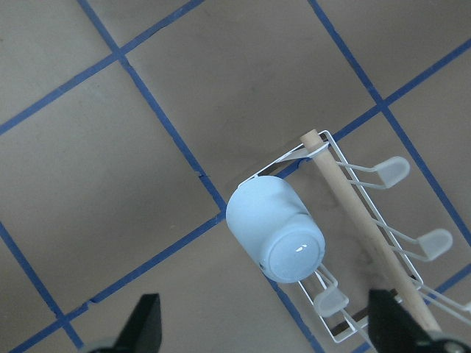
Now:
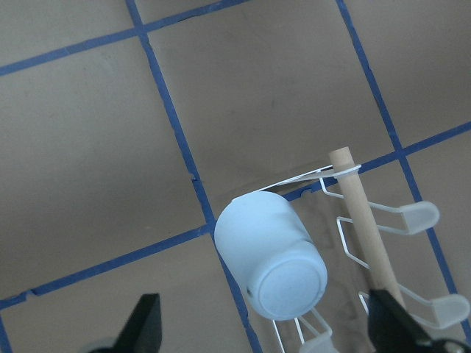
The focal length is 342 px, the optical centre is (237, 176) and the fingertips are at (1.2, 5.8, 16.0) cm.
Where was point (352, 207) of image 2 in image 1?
[329, 179]
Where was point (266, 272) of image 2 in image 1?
[270, 248]
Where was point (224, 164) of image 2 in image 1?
[224, 155]
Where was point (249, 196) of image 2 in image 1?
[249, 183]
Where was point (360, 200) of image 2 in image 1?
[334, 172]
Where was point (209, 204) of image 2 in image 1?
[219, 193]
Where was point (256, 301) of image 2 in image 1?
[269, 272]
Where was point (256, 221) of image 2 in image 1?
[256, 206]
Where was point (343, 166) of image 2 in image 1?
[314, 147]
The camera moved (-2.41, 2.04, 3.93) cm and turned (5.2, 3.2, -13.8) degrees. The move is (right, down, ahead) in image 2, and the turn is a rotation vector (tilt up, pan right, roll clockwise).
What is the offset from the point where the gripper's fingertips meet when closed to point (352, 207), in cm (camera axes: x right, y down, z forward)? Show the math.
In image 1: (329, 179)
Lens distortion: small
Without the rotation = (329, 179) rotated by (-5.2, -3.2, 13.8) degrees = (303, 229)
Parallax in x = 303 - 352 = -49 px
Pixels from centre = 303 - 237 = 66 px
Depth = (focal length × move right - pixels from centre × move ahead) / parallax = (342 × (-2.41) - 66 × 3.93) / (-49) = (-824.22 - 259.38) / (-49) = -1083.6 / (-49) = 22.1 cm
Right of the camera = (x - centre x) × depth / focal length = (352 - 237) × 22.1 / 342 = 7.4 cm
Down from the camera = (y - centre y) × depth / focal length = (207 - 176) × 22.1 / 342 = 2.0 cm
Offset = (right, down, depth) - fingertips = (7.4, 2.0, 22.1) - (1.2, 5.8, 16.0) = (6.2, -3.8, 6.1) cm
Between the fingers? no
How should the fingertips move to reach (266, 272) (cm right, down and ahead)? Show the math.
In image 1: (270, 248)
Lens distortion: small
Without the rotation = (270, 248) rotated by (-5.2, -3.2, 13.8) degrees = (229, 284)
Parallax in x = 229 - 266 = -37 px
Pixels from centre = 229 - 237 = -8 px
Depth = (focal length × move right - pixels from centre × move ahead) / parallax = (342 × (-2.41) - (-8) × 3.93) / (-37) = (-824.22 - (-31.44)) / (-37) = -792.78 / (-37) = 21.4 cm
Right of the camera = (x - centre x) × depth / focal length = (266 - 237) × 21.4 / 342 = 1.8 cm
Down from the camera = (y - centre y) × depth / focal length = (272 - 176) × 21.4 / 342 = 6.0 cm
Offset = (right, down, depth) - fingertips = (1.8, 6.0, 21.4) - (1.2, 5.8, 16.0) = (0.6, 0.2, 5.4) cm
Between the fingers? no
